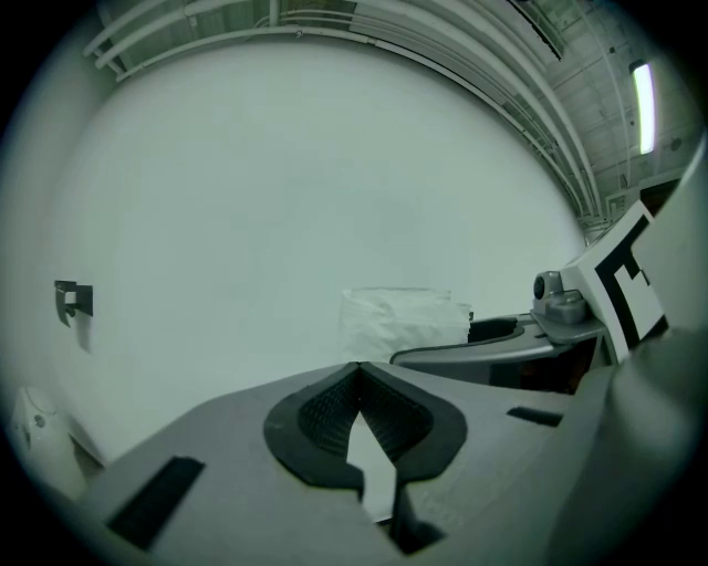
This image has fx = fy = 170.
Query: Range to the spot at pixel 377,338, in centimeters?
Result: 11.0 centimeters.
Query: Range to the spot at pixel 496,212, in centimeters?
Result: 51.2 centimeters.
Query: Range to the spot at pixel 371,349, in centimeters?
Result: 11.1 centimeters.
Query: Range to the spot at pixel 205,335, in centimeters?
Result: 28.6 centimeters.
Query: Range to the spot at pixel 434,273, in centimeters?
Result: 42.4 centimeters.
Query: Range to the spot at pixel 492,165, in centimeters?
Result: 55.2 centimeters.
